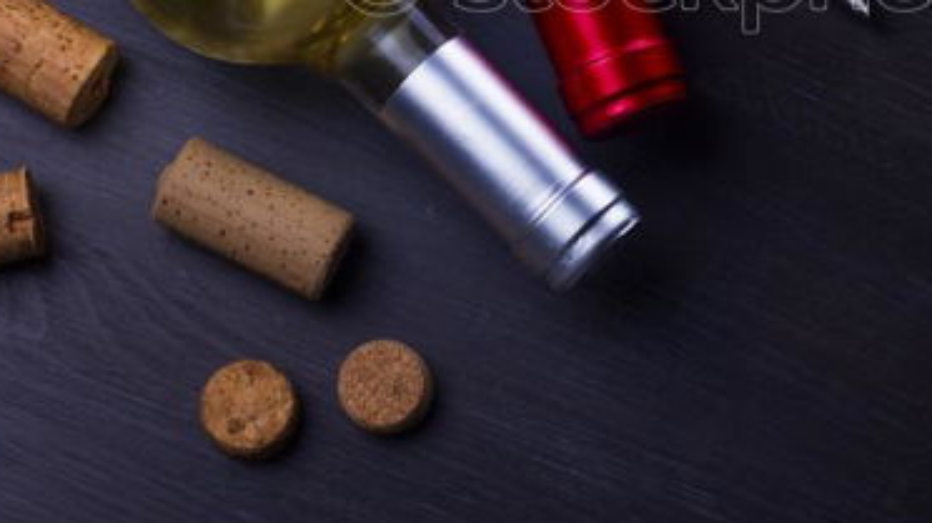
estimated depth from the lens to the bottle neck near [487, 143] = 22 inches
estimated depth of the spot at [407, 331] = 25 inches
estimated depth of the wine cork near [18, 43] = 25 inches
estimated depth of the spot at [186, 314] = 25 inches
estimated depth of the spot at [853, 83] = 25 inches
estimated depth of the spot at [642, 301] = 25 inches
